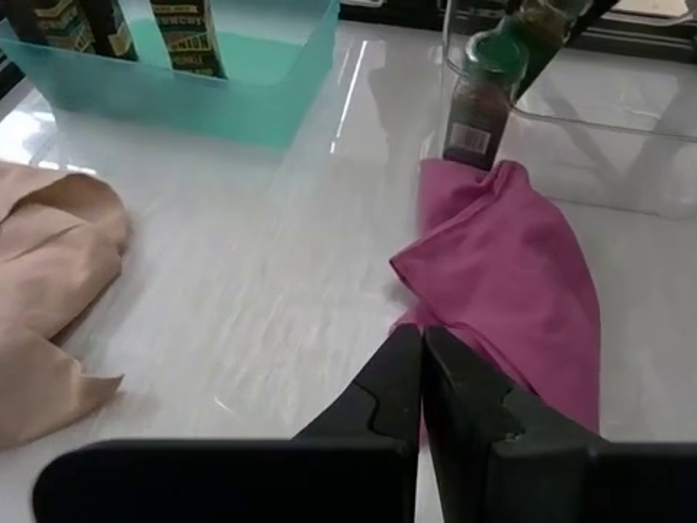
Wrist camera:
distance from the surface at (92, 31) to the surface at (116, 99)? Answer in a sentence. That's roughly 7.5 cm.
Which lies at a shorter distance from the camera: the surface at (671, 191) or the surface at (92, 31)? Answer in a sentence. The surface at (671, 191) is nearer the lens.
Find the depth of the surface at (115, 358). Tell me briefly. Depth: 30.6 cm.
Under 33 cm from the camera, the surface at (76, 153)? No
